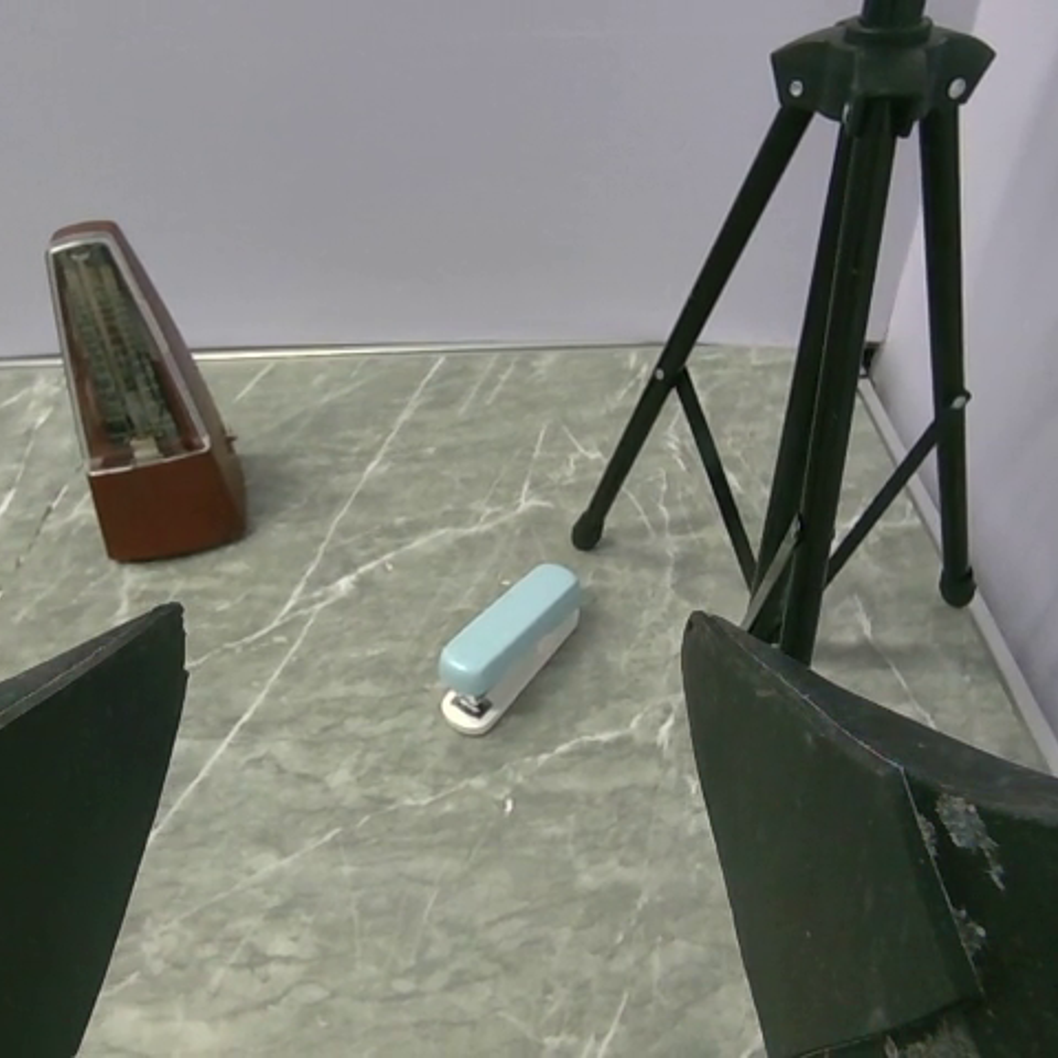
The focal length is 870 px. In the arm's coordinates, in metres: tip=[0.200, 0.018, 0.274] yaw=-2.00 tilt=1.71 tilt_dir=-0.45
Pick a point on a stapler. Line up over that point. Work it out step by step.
Stapler: pixel (497, 655)
Spot straight below the gripper: below the image
Error right in the image: about 0.000 m
Error up in the image: about 0.183 m
Image right, in the arm's axes = (cos(yaw), sin(yaw)) = (cos(-2.00), sin(-2.00)) = (-0.416, -0.909)
Image up, in the arm's axes = (-sin(yaw), cos(yaw)) = (0.909, -0.416)
Move = error right * image right + error up * image up = 0.000 * (-0.416, -0.909) + 0.183 * (0.909, -0.416) = (0.166, -0.076) m
Target = tip + move = (0.200, 0.018) + (0.166, -0.076) = (0.366, -0.058) m
Length of the move = sqrt(0.166^2 + (-0.076)^2) = 0.183 m
Lined up before the move (within 0.02 m)? 0.183 >= 0.02, so no
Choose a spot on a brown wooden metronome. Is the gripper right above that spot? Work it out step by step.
Brown wooden metronome: pixel (159, 450)
Spot straight below the gripper: below the image
Error right in the image: about -0.209 m
Error up in the image: about 0.342 m
Image right, in the arm's axes = (cos(yaw), sin(yaw)) = (cos(-2.00), sin(-2.00)) = (-0.416, -0.909)
Image up, in the arm's axes = (-sin(yaw), cos(yaw)) = (0.909, -0.416)
Move = error right * image right + error up * image up = -0.209 * (-0.416, -0.909) + 0.342 * (0.909, -0.416) = (0.398, 0.048) m
Target = tip + move = (0.200, 0.018) + (0.398, 0.048) = (0.598, 0.066) m
Length of the move = sqrt(0.398^2 + 0.048^2) = 0.401 m
Lined up (within 0.02 m)? 0.401 >= 0.02, so no
